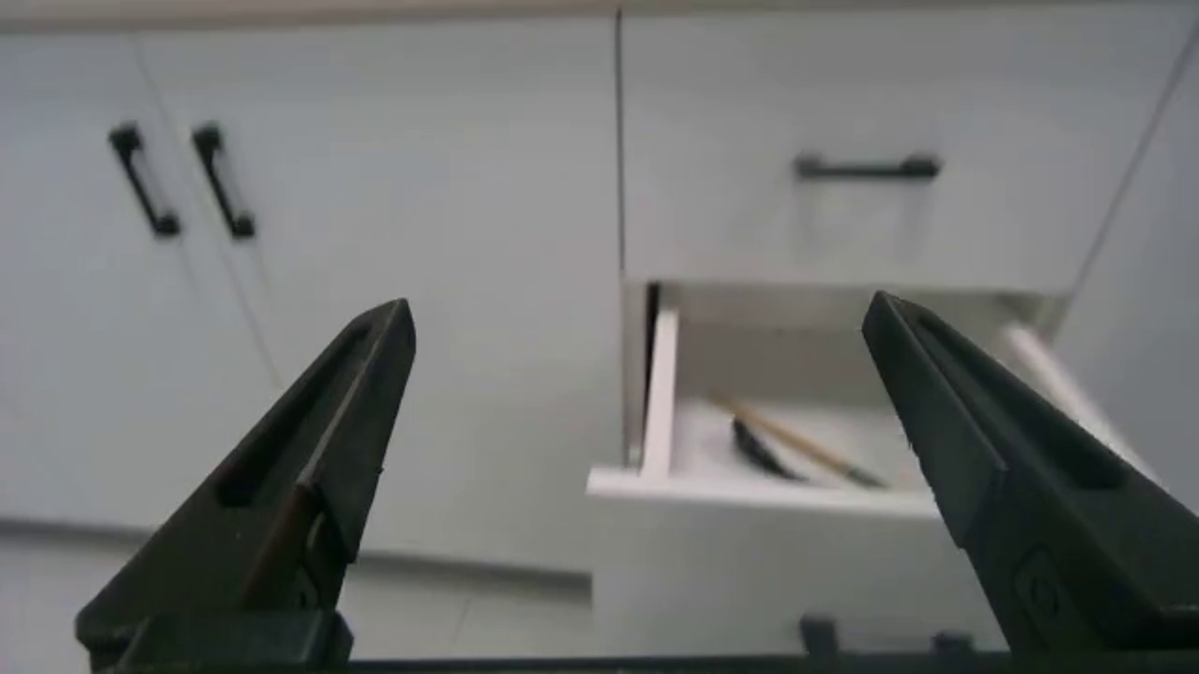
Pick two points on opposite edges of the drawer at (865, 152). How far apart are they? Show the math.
Real size ≈ 38.2 cm
Edges: (625, 157), (1136, 147)
Size in the image = √((1136 − 625)² + (157 − 147)²) = 511 px
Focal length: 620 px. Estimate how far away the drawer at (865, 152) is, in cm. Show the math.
Depth = focal length × real size / size in the image = 620 × 38.2 / 511 = 46.3 cm
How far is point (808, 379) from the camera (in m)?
0.714
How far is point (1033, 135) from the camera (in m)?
0.458
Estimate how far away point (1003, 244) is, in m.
0.506
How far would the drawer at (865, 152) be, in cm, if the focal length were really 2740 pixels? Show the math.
Depth = focal length × real size / size in the image = 2740 × 38.2 / 511 = 204.8 cm
